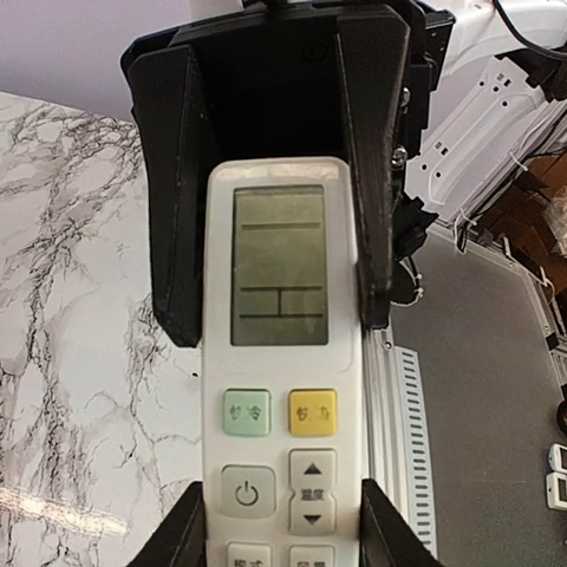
gripper axis vs the white remote control at pixel (282, 336): inside 2 cm? True or false?
False
After a 2.4 cm push forward along its pointing axis, is the end effector still shy of the white remote control at pixel (282, 336)? True or false?
False
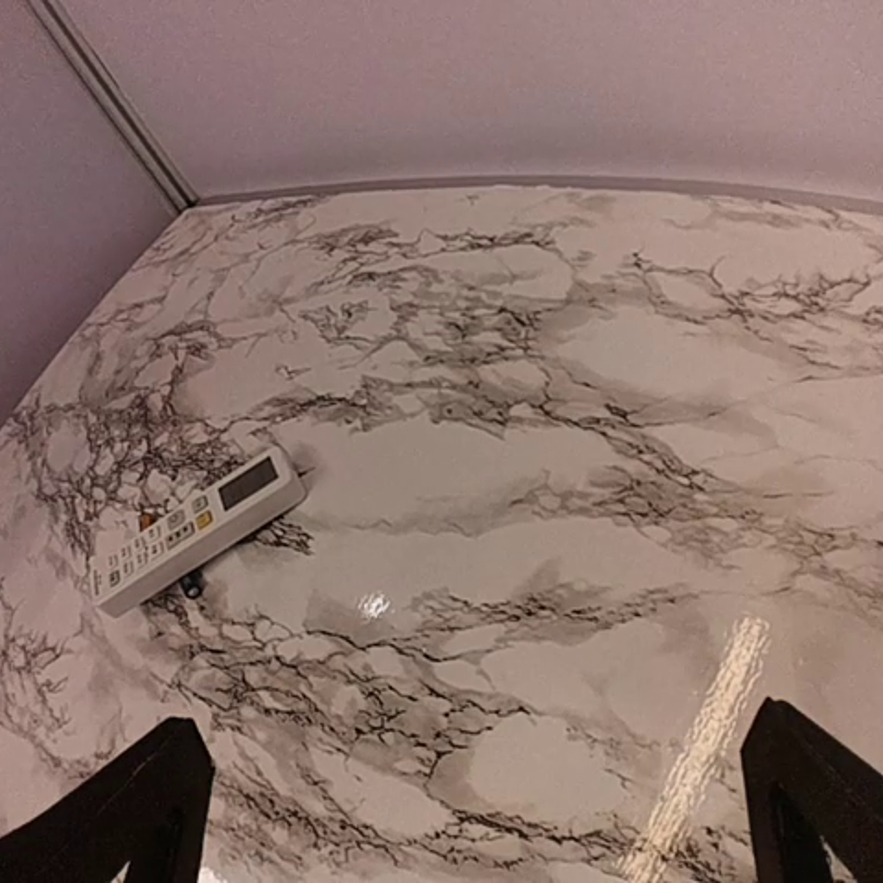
After a 40 cm push forward along its pointing axis, is the end effector still shy of the white remote at pixel (262, 488)? True or false?
False
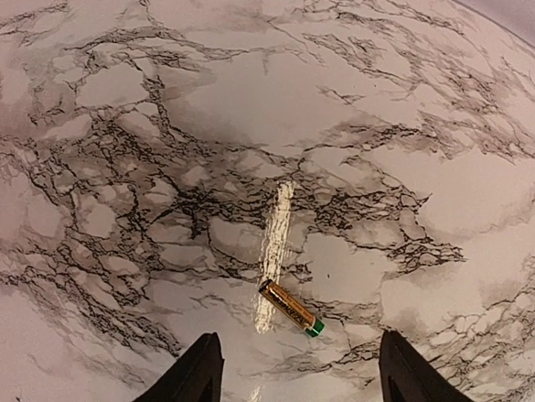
After a 3 cm push forward along its pointing axis, is the end effector still shy of the battery at pixel (276, 296)? True or false?
True
